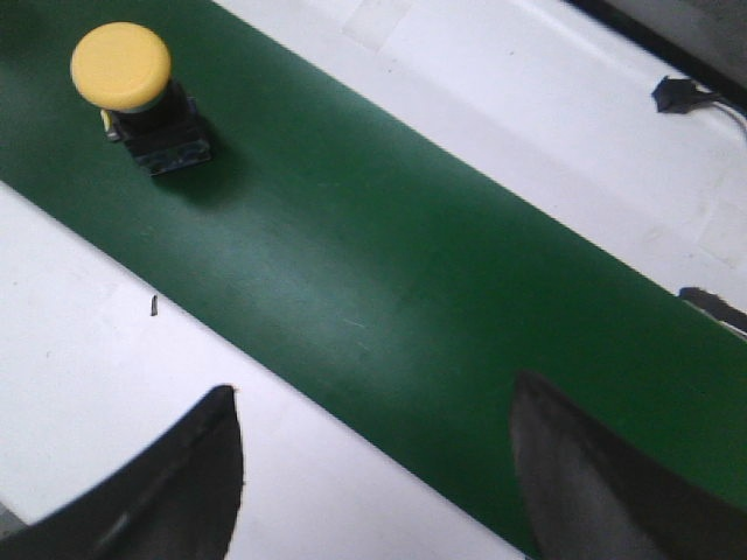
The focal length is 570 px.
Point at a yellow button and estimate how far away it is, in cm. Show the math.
Location: (120, 64)
Opposite edges: (70, 66), (169, 66)
Apparent span = 169 - 70 = 99 px
Real span ≈ 3.8 cm
Depth = focal length * real span / apparent span = 570 * 3.8 / 99 = 21.9 cm
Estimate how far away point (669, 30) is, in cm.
39.6
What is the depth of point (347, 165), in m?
0.303
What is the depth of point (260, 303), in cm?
28.3
